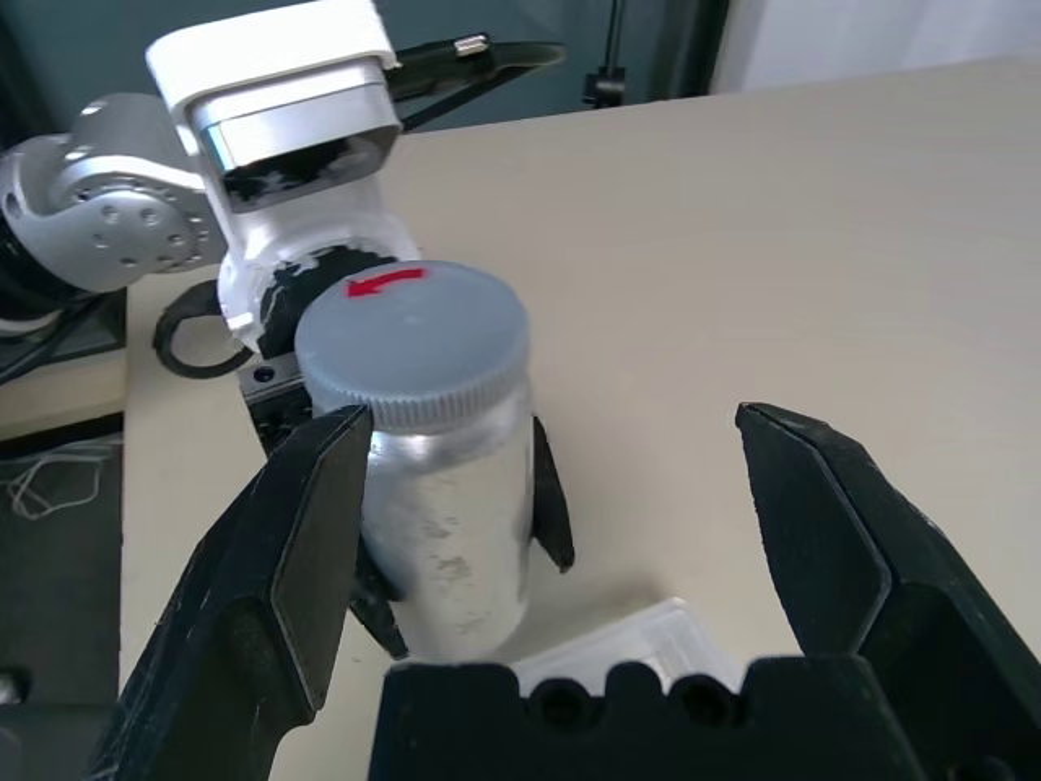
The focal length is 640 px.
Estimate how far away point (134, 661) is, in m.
0.302
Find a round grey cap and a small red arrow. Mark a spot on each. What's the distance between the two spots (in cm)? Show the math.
Round grey cap: pixel (420, 340), depth ~ 14.0 cm
Small red arrow: pixel (360, 288), depth ~ 15.3 cm
Difference in the image plane ~ 2.1 cm
Depth difference = 15.3 - 14.0 = 1.3 cm
Distance = sqrt(difference in the image plane**2 + depth difference**2) = sqrt(2.1**2 + 1.3**2) = 2.5 cm
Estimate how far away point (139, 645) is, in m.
0.307
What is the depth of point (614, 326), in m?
0.494
